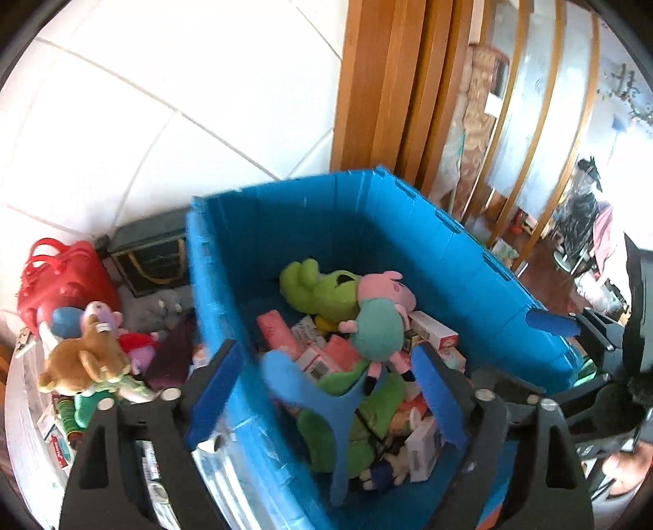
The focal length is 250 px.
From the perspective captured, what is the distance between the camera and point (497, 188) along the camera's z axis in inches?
40.77

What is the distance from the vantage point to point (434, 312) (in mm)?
437

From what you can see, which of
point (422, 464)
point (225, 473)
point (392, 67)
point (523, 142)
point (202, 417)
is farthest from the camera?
point (523, 142)

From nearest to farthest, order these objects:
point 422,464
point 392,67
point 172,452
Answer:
point 172,452 < point 422,464 < point 392,67

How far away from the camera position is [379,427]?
328mm

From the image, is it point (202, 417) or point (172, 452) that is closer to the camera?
point (172, 452)

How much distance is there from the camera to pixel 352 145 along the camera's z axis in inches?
25.13

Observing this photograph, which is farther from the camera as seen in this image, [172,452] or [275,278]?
[275,278]

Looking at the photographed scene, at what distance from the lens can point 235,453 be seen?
328 mm

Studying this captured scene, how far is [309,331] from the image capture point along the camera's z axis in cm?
48.8

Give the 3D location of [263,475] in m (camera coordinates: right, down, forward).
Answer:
(-0.044, 0.144, 0.132)

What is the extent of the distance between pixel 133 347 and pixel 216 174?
1.528 ft

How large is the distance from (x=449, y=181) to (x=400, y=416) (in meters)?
0.907

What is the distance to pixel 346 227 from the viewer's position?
21.91 inches

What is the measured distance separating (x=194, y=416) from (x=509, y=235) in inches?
120.39

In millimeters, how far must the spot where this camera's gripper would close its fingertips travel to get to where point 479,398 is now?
84

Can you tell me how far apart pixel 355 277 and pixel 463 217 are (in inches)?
42.06

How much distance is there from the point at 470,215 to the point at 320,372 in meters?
1.260

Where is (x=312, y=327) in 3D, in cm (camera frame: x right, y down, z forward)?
(-2.6, 10.8, 49.4)

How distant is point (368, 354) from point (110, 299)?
570 millimetres

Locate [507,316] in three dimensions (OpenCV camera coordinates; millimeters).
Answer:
(272, 64, 302)

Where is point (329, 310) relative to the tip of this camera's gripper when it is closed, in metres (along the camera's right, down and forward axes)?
(0.007, 0.029, 0.313)

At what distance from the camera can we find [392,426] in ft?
1.083

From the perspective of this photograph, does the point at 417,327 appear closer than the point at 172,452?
No

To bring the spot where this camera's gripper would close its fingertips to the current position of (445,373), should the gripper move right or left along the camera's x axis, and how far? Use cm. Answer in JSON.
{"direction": "right", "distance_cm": 4.6}

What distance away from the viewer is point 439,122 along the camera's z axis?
0.683 m

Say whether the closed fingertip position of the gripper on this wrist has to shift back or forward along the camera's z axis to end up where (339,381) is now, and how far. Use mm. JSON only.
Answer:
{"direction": "forward", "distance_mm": 199}
